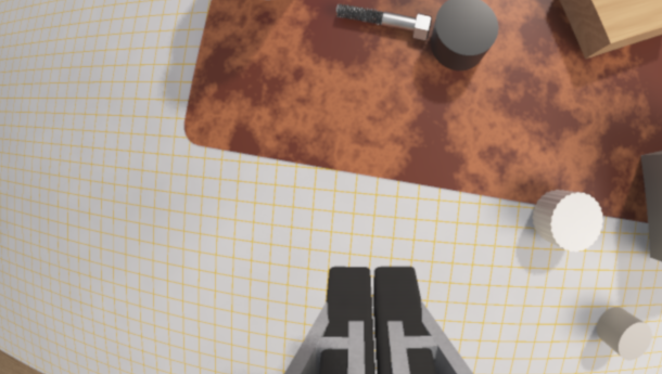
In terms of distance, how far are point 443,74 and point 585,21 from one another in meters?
0.084

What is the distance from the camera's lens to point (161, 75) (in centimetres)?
23.0

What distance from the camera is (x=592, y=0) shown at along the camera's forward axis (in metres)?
0.158

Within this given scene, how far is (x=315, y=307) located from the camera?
0.220 meters

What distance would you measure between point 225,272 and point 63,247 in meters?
0.130

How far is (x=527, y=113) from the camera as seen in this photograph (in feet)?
0.645

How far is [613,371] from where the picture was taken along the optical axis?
0.193 meters

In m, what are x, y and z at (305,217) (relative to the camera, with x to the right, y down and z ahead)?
(-0.014, 0.016, 0.218)

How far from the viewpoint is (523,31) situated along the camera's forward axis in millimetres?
195

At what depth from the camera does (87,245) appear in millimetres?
244

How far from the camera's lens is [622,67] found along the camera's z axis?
0.185 meters

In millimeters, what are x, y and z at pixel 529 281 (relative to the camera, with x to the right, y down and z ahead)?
(106, 52, 201)

